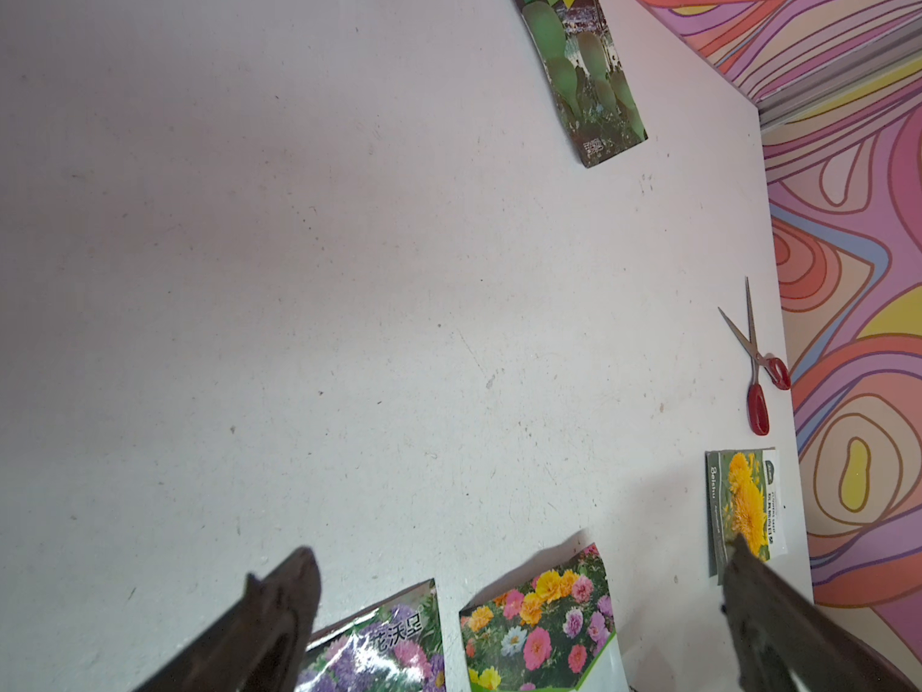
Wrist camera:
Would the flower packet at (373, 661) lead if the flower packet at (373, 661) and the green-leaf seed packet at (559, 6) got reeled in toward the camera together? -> yes
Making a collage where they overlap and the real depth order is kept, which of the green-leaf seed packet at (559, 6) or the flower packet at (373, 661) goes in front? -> the flower packet
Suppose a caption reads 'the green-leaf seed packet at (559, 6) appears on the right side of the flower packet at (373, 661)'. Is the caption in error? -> no
